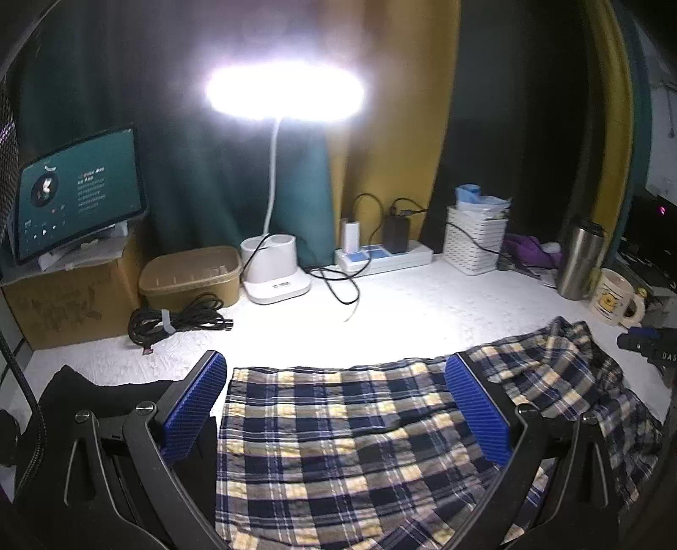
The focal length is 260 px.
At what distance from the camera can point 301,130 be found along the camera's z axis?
290 mm

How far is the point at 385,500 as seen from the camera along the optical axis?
5.71 inches

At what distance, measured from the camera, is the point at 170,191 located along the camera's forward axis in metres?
0.34

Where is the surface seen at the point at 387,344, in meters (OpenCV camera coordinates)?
(0.061, 0.080, 0.309)

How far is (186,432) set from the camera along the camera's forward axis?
0.06 metres

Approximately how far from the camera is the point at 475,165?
489 millimetres

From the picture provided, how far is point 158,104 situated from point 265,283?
0.34m

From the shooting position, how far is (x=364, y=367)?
0.891 ft

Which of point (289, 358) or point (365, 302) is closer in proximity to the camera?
point (289, 358)

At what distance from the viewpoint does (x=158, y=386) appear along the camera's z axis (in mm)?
202

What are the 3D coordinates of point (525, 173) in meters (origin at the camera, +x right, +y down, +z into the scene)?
(0.503, -0.285, 0.522)

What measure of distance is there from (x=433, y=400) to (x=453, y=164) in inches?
18.41

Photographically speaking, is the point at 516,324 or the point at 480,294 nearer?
the point at 516,324

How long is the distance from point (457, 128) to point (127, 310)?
67.6 cm

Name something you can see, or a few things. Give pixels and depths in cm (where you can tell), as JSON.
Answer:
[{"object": "lit desk lamp", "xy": [276, 270], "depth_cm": 40.3}, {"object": "plaid pants", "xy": [339, 444], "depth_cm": 19.2}, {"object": "black garment", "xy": [75, 397]}, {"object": "tablet", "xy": [79, 191]}]

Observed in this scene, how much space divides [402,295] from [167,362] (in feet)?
1.15

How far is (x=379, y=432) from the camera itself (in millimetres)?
202

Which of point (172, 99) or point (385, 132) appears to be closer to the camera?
point (172, 99)
